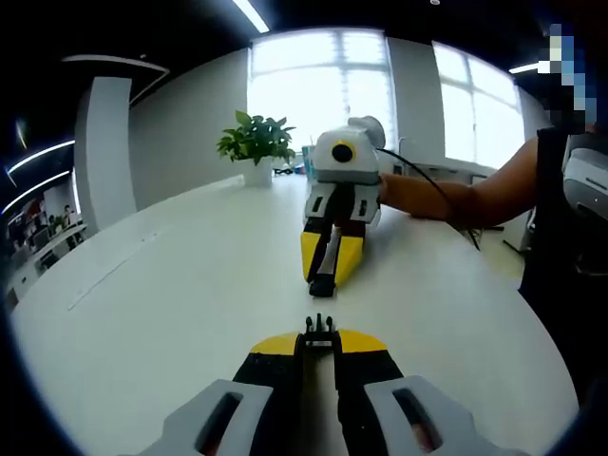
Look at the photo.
(1) Which is closer: the potted green plant @ (253,147), the white table @ (170,304)?
Solution: white table
(2) Pixel (189,130) is further than pixel (307,214) by how much in meters? Digits only.
Solution: 1.75
(3) Estimate the true distance between the white table @ (170,304) and the potted green plant @ (253,147). In meters, please. Digits only.
Solution: 0.74
